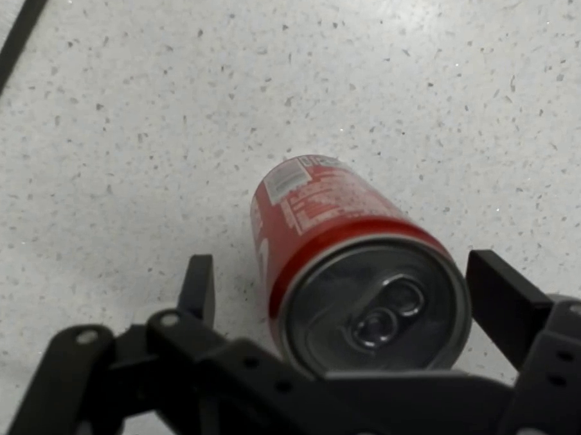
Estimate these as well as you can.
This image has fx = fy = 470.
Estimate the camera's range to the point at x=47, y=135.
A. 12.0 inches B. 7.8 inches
B
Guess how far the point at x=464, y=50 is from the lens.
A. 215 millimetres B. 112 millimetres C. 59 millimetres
A
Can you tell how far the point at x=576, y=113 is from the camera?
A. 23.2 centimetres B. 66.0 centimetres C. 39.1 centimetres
A
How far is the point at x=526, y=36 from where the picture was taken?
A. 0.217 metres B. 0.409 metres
A
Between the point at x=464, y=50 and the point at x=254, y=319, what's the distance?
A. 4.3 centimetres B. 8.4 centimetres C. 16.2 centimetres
C
